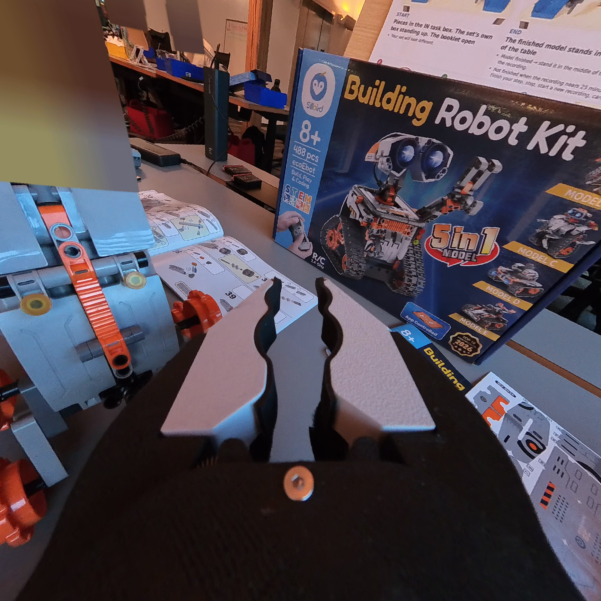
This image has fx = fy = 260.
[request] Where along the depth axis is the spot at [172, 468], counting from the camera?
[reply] ~5.6 cm
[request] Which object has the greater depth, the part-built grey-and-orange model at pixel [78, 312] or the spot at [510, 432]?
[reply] The spot at [510, 432]
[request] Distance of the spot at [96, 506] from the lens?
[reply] ~5.0 cm
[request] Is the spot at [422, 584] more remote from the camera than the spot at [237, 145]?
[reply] No
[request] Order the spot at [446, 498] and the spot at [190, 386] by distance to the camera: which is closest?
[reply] The spot at [446, 498]
